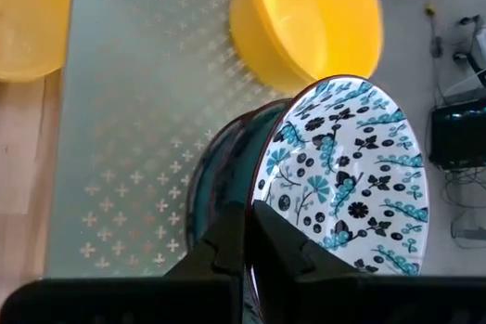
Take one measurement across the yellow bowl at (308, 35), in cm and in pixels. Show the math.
Real span ≈ 11.3 cm
Edge pixels: (235, 43), (382, 43)
Apparent span = 382 - 235 = 147 px
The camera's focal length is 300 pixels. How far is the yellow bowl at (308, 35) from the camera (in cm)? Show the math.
Distance = focal length · real span / apparent span = 300 · 11.3 / 147 = 23.1 cm
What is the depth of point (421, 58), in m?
2.616
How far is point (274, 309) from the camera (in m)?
0.071
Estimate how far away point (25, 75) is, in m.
0.270
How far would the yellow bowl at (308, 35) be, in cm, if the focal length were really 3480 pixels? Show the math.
Distance = focal length · real span / apparent span = 3480 · 11.3 / 147 = 267.5 cm
